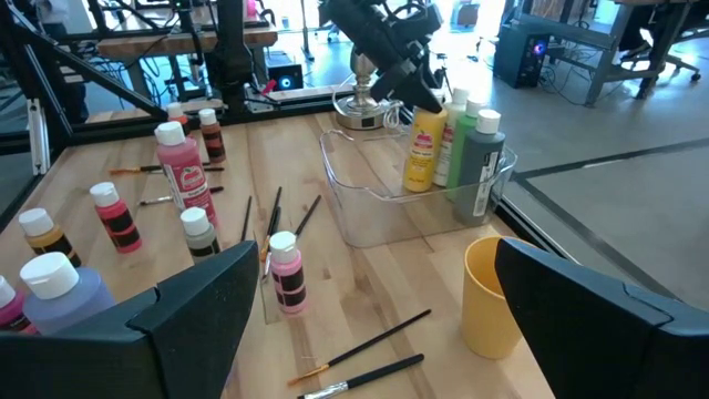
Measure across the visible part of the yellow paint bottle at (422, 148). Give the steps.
Actual span ≈ 4.4 cm
Edges: (410, 146), (438, 152)
Span in the image = √((438 − 410)² + (152 − 146)²) = 29 px
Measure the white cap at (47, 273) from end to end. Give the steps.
Actual span ≈ 3.1 cm
Edges: (37, 257), (61, 294)
Span in the image = √((61 − 37)² + (294 − 257)²) = 44 px
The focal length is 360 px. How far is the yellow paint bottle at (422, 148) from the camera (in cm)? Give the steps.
Distance from the camera = focal length × actual span / span in the image = 360 × 4.4 / 29 = 54.6 cm
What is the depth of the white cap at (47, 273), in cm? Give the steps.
Distance from the camera = focal length × actual span / span in the image = 360 × 3.1 / 44 = 25.4 cm
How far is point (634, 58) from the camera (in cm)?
321.6
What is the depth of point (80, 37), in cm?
156.0
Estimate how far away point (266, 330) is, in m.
0.393
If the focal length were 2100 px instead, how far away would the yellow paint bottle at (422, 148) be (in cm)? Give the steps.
Distance from the camera = focal length × actual span / span in the image = 2100 × 4.4 / 29 = 318.6 cm
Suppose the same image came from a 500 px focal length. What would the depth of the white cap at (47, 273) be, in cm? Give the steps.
Distance from the camera = focal length × actual span / span in the image = 500 × 3.1 / 44 = 35.2 cm
